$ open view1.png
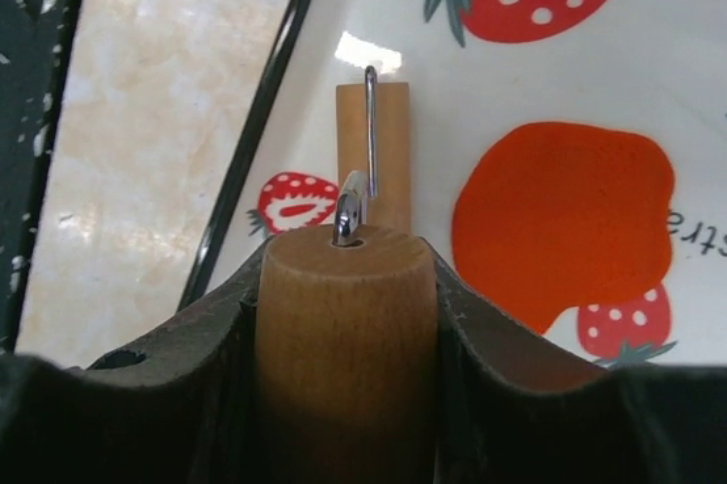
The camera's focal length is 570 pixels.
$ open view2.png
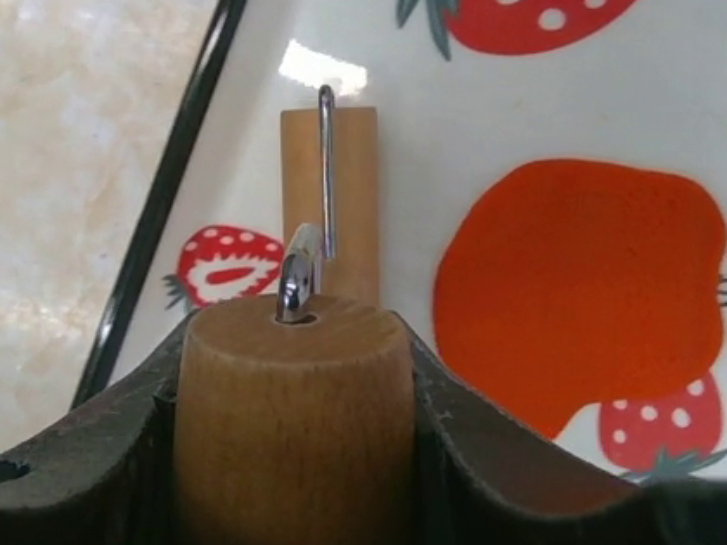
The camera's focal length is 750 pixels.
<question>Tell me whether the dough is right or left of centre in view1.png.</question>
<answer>Right</answer>
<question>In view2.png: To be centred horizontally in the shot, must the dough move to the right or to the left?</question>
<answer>Left</answer>
